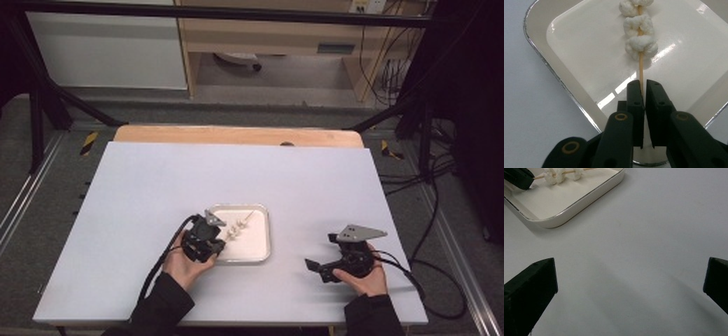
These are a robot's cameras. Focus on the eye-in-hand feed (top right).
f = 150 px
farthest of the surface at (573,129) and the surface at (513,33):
surface at (513,33)
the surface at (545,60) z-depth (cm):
10.6
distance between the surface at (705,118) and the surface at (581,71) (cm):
10.1
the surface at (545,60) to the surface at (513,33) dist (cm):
5.7
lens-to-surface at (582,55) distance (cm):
12.6
